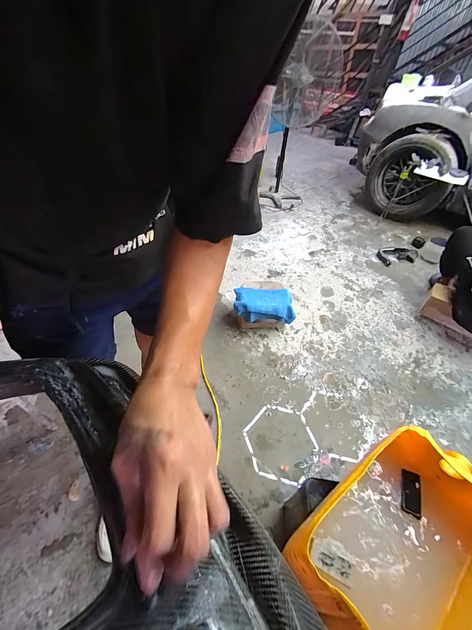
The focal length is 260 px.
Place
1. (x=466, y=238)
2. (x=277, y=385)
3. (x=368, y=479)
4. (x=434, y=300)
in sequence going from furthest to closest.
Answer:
(x=466, y=238), (x=434, y=300), (x=277, y=385), (x=368, y=479)

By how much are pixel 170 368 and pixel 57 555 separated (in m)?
0.980

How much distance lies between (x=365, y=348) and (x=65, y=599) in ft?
4.908

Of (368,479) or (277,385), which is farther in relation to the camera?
(277,385)

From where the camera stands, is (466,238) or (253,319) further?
(466,238)

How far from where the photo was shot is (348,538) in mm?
551

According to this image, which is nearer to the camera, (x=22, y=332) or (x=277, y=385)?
(x=22, y=332)

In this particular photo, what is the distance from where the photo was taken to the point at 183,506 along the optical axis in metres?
0.176

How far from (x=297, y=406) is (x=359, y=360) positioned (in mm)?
450

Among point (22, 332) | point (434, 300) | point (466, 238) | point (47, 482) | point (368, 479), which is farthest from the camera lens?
point (466, 238)

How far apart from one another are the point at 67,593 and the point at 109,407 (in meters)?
0.847

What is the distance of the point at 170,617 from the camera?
0.179 metres

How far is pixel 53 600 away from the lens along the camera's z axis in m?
0.727

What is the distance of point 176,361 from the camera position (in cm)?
25.8

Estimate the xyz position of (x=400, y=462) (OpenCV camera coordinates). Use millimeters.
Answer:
(400, 357, 636)

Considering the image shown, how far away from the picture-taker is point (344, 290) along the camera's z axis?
1781 millimetres

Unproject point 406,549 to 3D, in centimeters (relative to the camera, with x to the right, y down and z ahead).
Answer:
(34.4, 47.2, 52.9)

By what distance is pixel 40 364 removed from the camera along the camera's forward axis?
375 mm

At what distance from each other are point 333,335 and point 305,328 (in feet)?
0.520

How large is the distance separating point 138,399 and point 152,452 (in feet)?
0.181

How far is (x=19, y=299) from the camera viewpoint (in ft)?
1.344

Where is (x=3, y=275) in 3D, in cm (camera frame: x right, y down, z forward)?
(-34.8, -6.0, 39.2)

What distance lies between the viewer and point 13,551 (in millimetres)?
789
